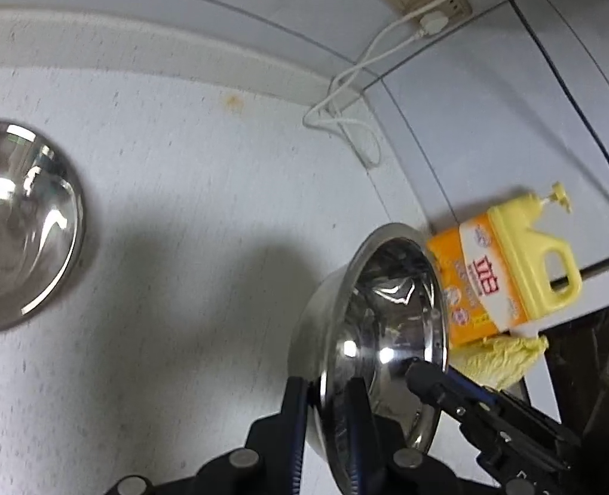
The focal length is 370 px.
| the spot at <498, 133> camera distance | 42 centimetres |
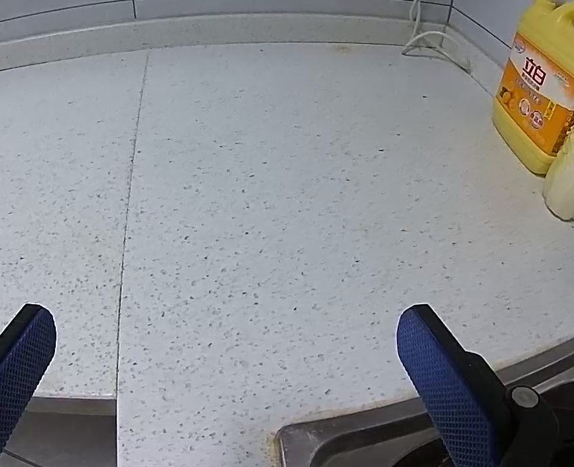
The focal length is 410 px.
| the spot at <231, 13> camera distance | 58 centimetres |
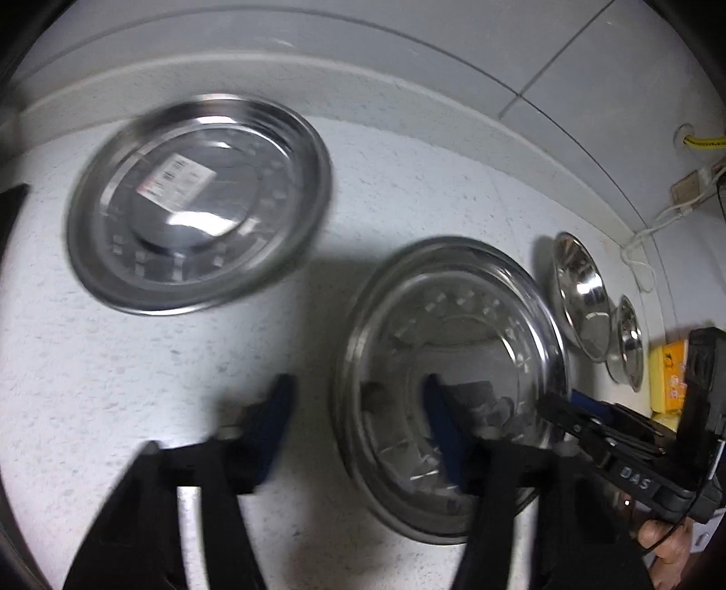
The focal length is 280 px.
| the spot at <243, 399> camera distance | 11 centimetres |
